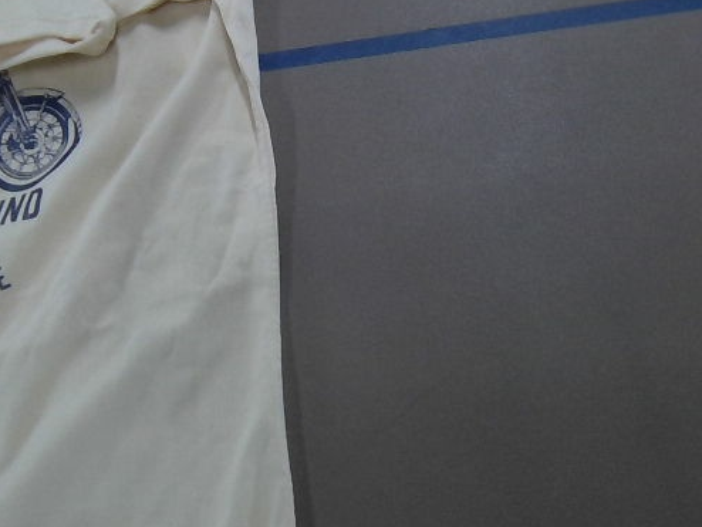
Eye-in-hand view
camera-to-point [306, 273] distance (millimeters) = 275
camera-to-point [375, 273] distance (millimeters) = 272
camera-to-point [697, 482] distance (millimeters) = 232
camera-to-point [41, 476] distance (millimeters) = 249
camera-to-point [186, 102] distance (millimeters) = 310
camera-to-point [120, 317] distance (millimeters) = 273
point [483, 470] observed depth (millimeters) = 240
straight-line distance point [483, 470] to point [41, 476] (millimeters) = 168
